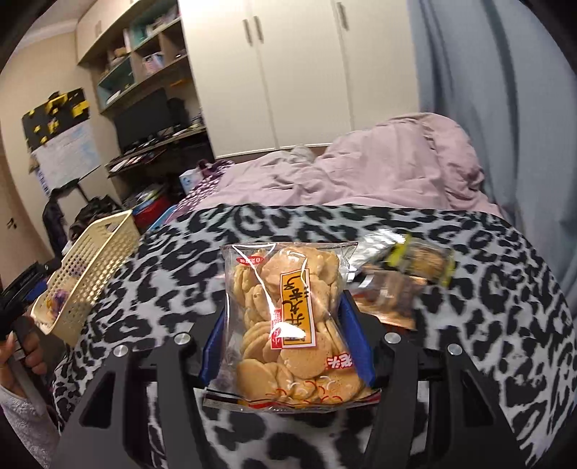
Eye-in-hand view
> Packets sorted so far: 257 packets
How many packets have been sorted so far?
257 packets
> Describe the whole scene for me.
This is a bedroom with a bed covered in a black and white patterned sheet and a rumpled pink cover towards the back. A gripper holds a clear bag of round, light brown biscuits in front of the camera, with more shiny packets lying on the bed. White cupboards, a desk area with shelves and a grey-blue curtain are in the background.
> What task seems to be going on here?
Picking up and moving snack packets
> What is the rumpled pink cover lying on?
The pink cover is lying on the bed.
> Find the distance between the point at [448, 229] and the camera.
Roughly 24.9 centimeters from the viewpoint.
> Figure out the depth difference between the point at [179, 240] and the closer point at [335, 267]
Roughly 21.1 centimeters farther from the camera.
> Note to self: check how much farther the pink duvet at [379, 170] is from the camera than the point at [139, 293].
43.9 centimeters behind.
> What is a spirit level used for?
Checking whether a surface is level or upright
